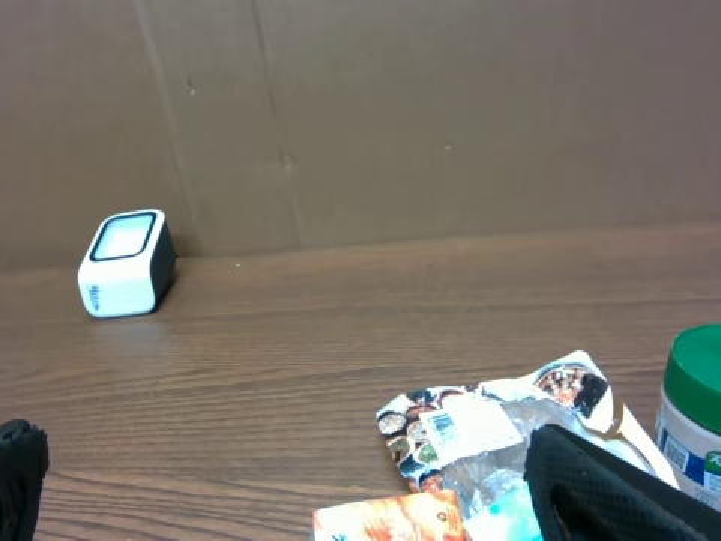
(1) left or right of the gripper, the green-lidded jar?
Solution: right
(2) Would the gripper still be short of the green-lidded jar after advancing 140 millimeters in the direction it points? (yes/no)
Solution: no
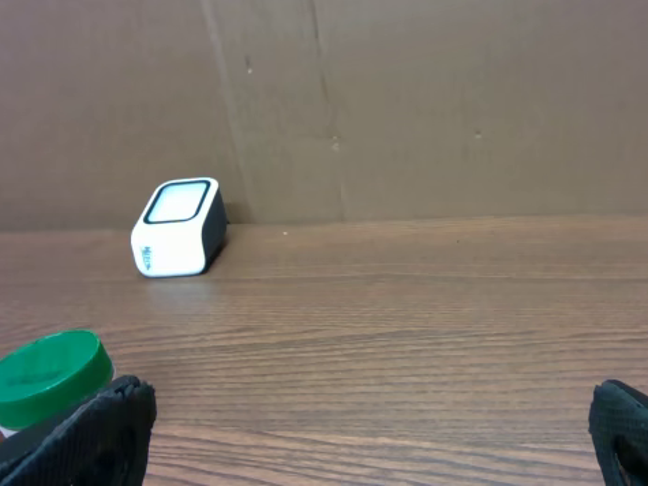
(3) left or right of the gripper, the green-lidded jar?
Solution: left
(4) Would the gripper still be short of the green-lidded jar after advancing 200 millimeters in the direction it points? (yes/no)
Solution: no
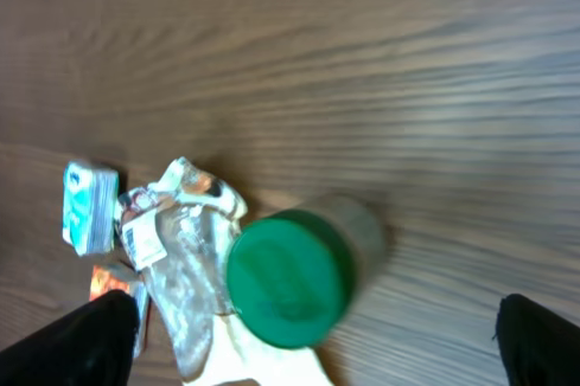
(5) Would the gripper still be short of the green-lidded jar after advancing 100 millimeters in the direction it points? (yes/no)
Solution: no
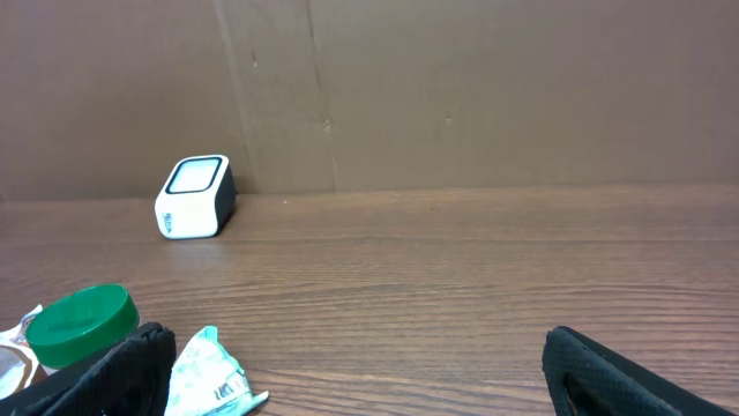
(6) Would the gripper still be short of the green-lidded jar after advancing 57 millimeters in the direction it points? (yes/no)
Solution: yes
